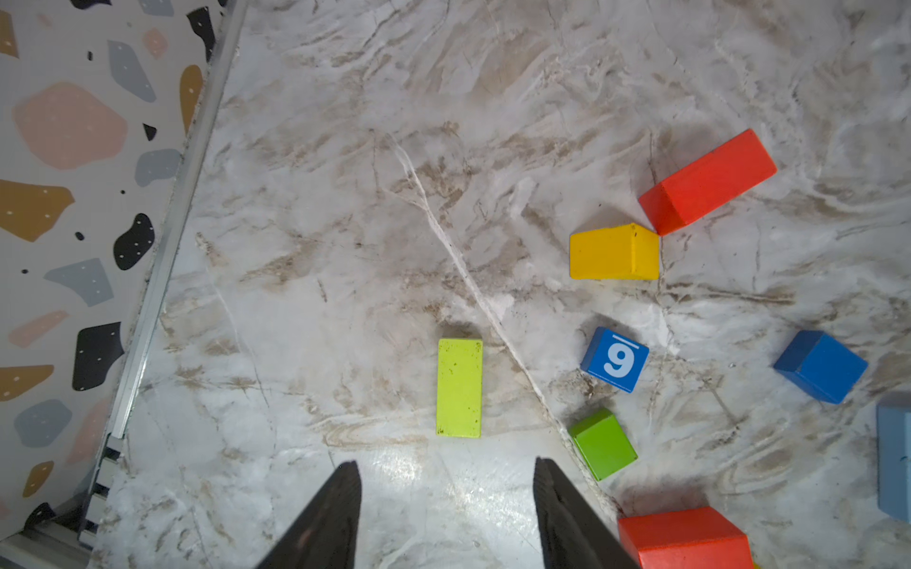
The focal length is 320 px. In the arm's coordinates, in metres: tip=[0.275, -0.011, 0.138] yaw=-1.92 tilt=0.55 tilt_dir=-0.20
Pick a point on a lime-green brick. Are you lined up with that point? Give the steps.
Lime-green brick: at (599, 437)
Where the gripper would land: (463, 396)
Error right in the picture ~ 0.086 m
Error up in the picture ~ -0.022 m
Picture right, in the arm's axes = (cos(yaw), sin(yaw)) = (cos(-1.92), sin(-1.92)) = (-0.342, -0.940)
Picture up, in the arm's axes = (-sin(yaw), cos(yaw)) = (0.940, -0.342)
Move = error right * picture right + error up * picture up = 0.086 * (-0.342, -0.940) + (-0.022) * (0.940, -0.342) = (-0.050, -0.073) m
Target = tip + move = (0.275, -0.011) + (-0.050, -0.073) = (0.225, -0.084) m
Length of the move = sqrt((-0.050)**2 + (-0.073)**2) = 0.088 m
Lined up (within 0.02 m)? 0.088 >= 0.02, so no
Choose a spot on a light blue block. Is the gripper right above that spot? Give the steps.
Light blue block: at (615, 356)
Where the gripper would land: (463, 396)
Error right in the picture ~ 0.097 m
Error up in the picture ~ 0.026 m
Picture right, in the arm's axes = (cos(yaw), sin(yaw)) = (cos(-1.92), sin(-1.92)) = (-0.342, -0.940)
Picture up, in the arm's axes = (-sin(yaw), cos(yaw)) = (0.940, -0.342)
Move = error right * picture right + error up * picture up = 0.097 * (-0.342, -0.940) + 0.026 * (0.940, -0.342) = (-0.009, -0.100) m
Target = tip + move = (0.275, -0.011) + (-0.009, -0.100) = (0.266, -0.111) m
Length of the move = sqrt((-0.009)**2 + (-0.100)**2) = 0.100 m
Lined up (within 0.02 m)? 0.100 >= 0.02, so no
